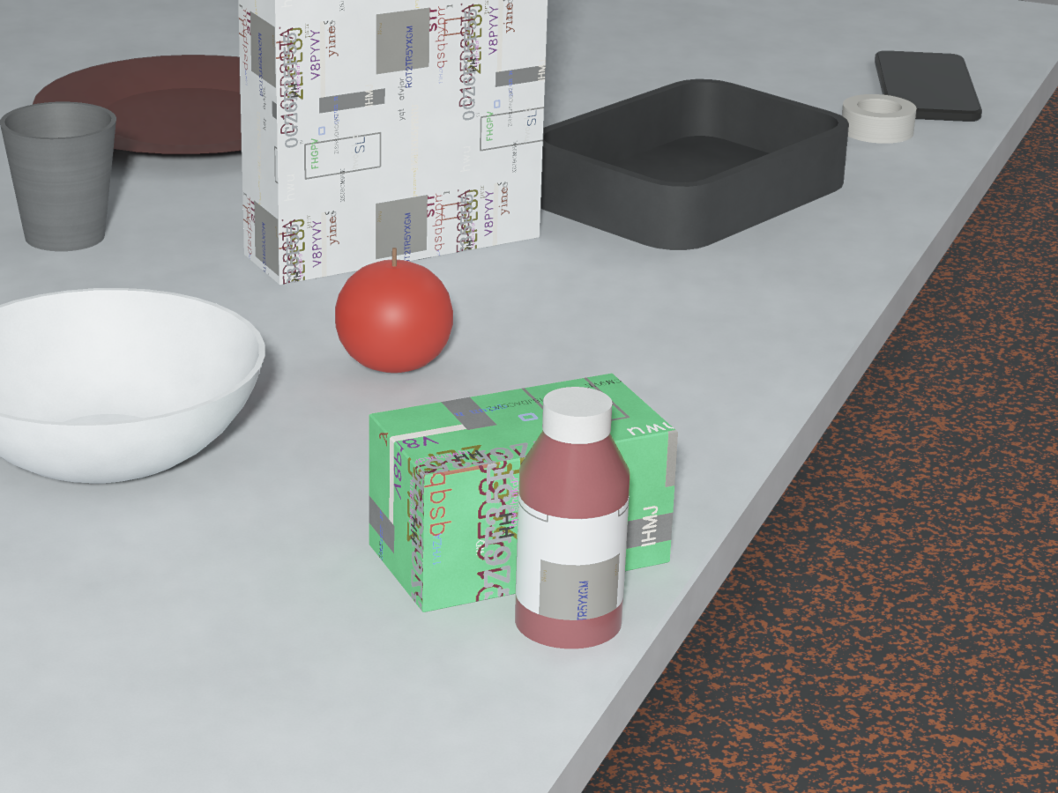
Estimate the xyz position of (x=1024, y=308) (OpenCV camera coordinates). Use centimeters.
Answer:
(64.2, -11.4, 309.1)

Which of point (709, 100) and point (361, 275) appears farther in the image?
point (709, 100)

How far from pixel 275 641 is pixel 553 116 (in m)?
0.739

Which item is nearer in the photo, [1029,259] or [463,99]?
[463,99]

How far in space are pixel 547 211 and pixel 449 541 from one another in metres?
0.510

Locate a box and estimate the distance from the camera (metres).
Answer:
[473, 487], 1.071 metres

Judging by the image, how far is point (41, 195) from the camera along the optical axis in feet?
4.734

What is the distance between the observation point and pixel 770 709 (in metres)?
2.216

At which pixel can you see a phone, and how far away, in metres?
(929,84), 1.790 metres

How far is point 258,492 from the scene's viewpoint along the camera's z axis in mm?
1188

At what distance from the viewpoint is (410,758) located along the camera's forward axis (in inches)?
38.71

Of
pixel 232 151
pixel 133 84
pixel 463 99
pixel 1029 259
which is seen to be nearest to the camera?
pixel 463 99

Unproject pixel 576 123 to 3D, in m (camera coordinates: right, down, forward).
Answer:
(0.031, -0.181, 1.584)

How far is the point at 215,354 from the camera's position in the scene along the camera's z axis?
125.6cm

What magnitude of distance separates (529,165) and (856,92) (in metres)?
0.406

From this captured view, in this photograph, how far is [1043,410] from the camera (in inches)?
110.92

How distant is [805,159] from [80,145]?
46.7 centimetres

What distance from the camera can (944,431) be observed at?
2758 millimetres

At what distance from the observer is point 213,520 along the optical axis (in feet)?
3.811
